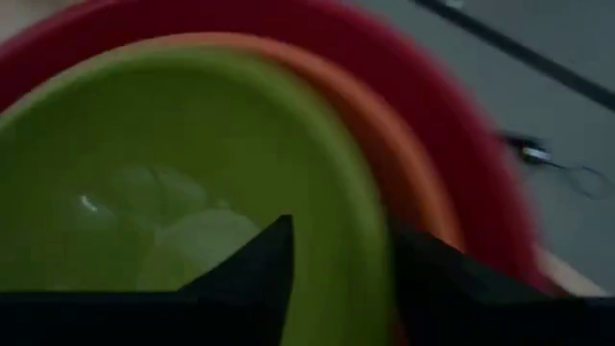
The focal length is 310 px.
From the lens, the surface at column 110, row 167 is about 6.4 inches away.
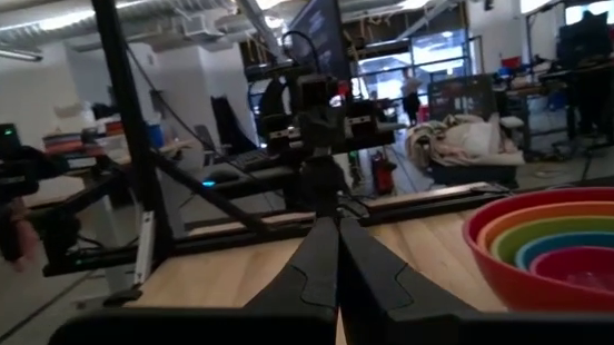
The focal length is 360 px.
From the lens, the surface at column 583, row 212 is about 16.5 inches away.
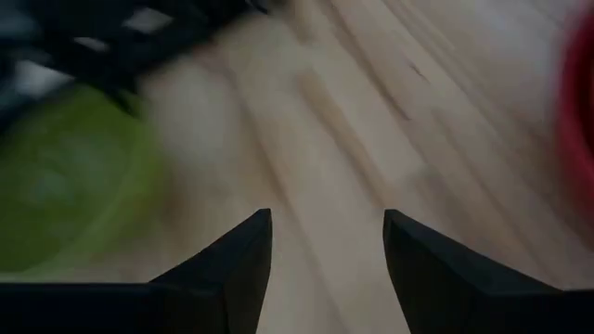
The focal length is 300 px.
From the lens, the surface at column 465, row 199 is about 10.0 inches away.
